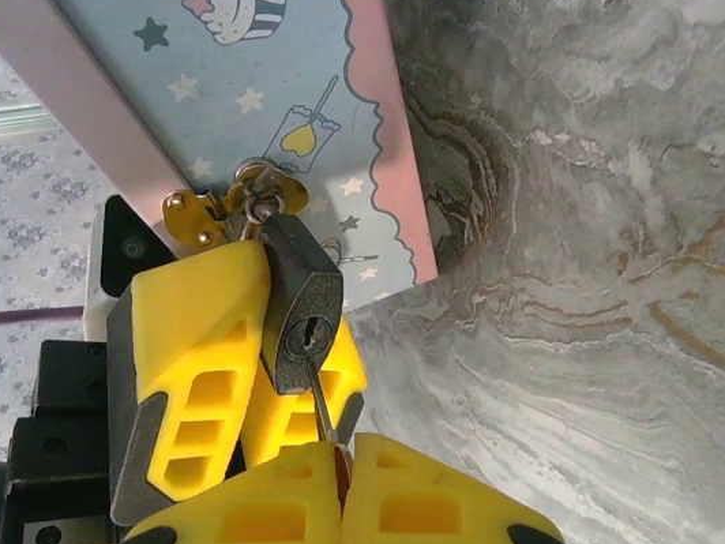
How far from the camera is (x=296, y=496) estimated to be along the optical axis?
7.1 centimetres

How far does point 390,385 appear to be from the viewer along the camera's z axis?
32.2 cm

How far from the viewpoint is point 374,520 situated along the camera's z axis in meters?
0.066

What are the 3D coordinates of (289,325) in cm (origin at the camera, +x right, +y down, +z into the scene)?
(-1.5, 1.1, 11.1)

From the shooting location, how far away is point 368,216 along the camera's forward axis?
155 mm

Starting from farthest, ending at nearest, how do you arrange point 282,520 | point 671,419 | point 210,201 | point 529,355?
1. point 529,355
2. point 210,201
3. point 671,419
4. point 282,520

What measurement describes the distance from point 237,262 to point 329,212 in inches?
1.58

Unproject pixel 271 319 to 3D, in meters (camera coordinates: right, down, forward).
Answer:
(-0.020, 0.010, 0.115)

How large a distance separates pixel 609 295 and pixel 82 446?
0.146 meters

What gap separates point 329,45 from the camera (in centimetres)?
11.5

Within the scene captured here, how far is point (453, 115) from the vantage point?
0.174 metres

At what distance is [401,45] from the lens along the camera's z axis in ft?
0.670

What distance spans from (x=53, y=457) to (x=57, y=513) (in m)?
0.015

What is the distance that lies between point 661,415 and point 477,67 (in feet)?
0.332

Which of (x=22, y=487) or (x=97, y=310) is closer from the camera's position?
(x=22, y=487)

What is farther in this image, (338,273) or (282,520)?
(338,273)

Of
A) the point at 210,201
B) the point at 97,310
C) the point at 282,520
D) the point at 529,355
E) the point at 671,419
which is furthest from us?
the point at 97,310

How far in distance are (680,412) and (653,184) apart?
44 millimetres

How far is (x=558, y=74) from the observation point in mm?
121

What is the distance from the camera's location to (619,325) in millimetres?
118

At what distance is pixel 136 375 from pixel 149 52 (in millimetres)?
68

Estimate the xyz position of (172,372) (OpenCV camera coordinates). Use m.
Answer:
(-0.040, 0.021, 0.111)
